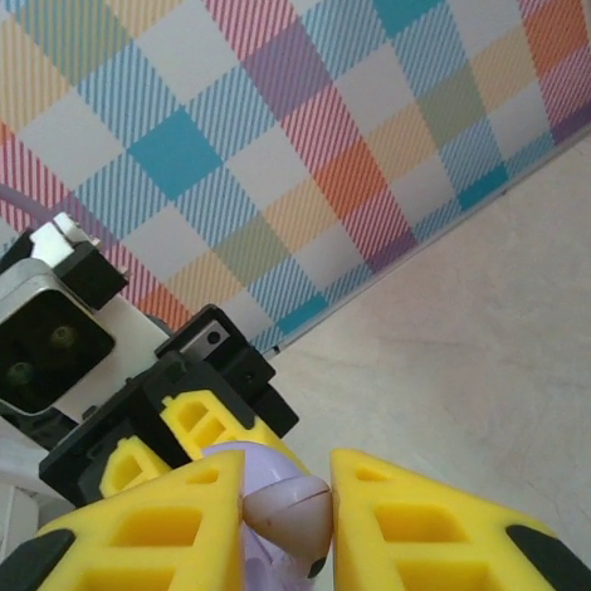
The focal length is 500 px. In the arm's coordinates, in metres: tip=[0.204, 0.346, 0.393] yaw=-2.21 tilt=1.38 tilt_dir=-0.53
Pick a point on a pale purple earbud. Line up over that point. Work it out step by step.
Pale purple earbud: pixel (289, 511)
Spot straight below the gripper: (287, 477)
Offset right in the picture ≈ 0.002 m
Offset up in the picture ≈ -0.010 m
Picture right, in the arm's axes = (cos(yaw), sin(yaw)) = (cos(-2.21), sin(-2.21)) = (-0.597, -0.803)
Picture up, in the arm's axes = (-sin(yaw), cos(yaw)) = (0.803, -0.597)
Move = offset right × picture right + offset up × picture up = 0.002 × (-0.597, -0.803) + (-0.010) × (0.803, -0.597) = (-0.009, 0.004) m
New position = tip + move = (0.204, 0.346) + (-0.009, 0.004) = (0.195, 0.350) m
Length of the move = √((-0.009)² + 0.004²) = 0.010 m
Lined up already (within 0.02 m)? 0.010 < 0.02, so yes
